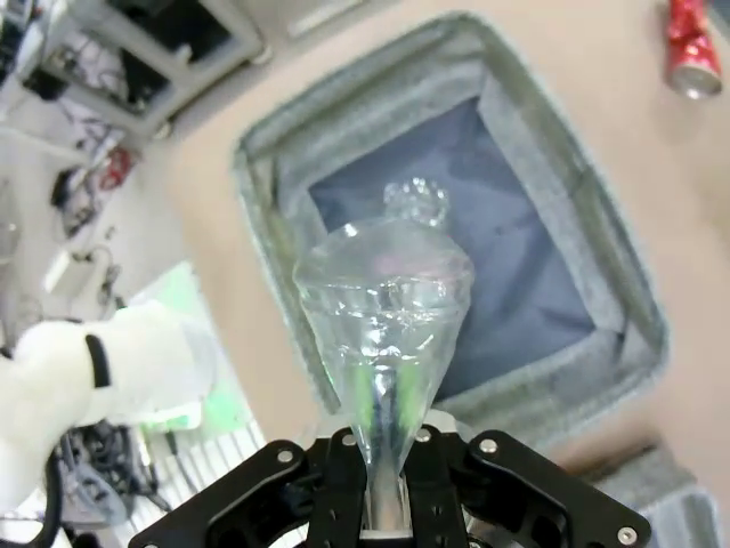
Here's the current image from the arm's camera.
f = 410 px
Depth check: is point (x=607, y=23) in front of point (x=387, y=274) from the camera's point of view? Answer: No
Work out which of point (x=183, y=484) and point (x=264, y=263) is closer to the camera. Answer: Point (x=264, y=263)
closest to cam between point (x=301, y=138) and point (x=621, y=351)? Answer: Point (x=621, y=351)
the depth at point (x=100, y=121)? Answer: About 1669 mm
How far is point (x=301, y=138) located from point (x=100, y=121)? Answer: About 1945 mm
